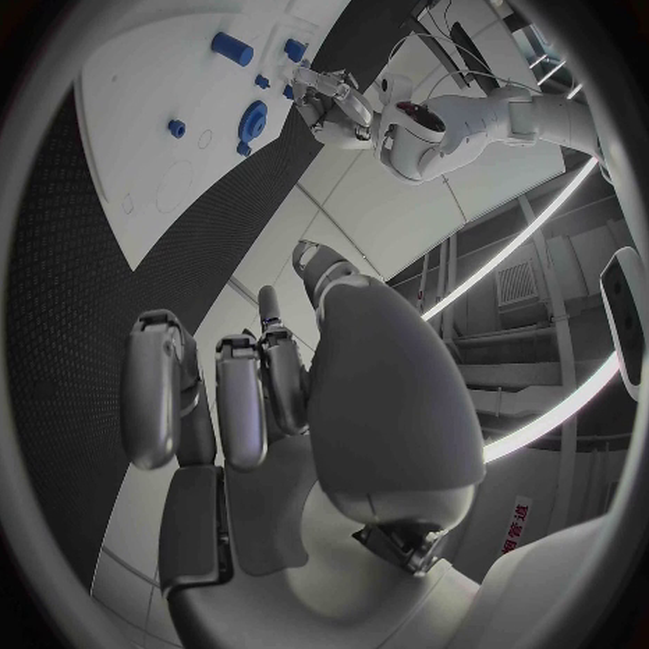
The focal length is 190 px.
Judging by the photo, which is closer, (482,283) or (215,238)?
(215,238)

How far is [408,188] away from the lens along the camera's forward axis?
1.302 m

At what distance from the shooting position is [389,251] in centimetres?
158.7

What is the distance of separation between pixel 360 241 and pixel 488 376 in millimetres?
1890

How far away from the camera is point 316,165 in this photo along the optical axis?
1207 millimetres

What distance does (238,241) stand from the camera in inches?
25.64

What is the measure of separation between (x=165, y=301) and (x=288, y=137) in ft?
1.537

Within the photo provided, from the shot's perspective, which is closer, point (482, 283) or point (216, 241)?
point (216, 241)

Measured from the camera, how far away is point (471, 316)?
2431 millimetres

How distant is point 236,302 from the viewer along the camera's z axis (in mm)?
1088

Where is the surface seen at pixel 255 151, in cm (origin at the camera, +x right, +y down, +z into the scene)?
(-14.5, -29.5, 31.8)

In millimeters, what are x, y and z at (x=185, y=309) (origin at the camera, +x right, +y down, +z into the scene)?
(-414, -36, 471)

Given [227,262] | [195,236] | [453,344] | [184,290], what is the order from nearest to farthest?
[195,236], [184,290], [227,262], [453,344]

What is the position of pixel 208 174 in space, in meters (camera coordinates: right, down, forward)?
(-0.182, -0.189, 0.226)

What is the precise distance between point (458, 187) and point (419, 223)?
44.5cm

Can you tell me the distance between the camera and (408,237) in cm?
149.0

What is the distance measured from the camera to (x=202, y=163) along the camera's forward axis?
0.194 m

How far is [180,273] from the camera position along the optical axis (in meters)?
0.333

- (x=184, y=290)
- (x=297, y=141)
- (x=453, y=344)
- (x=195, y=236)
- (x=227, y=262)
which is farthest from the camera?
(x=453, y=344)

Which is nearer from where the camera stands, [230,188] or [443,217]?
[230,188]

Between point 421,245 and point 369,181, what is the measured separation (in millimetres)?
632

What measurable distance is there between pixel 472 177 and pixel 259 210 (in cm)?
167.5

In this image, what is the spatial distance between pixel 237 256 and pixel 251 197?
0.327m
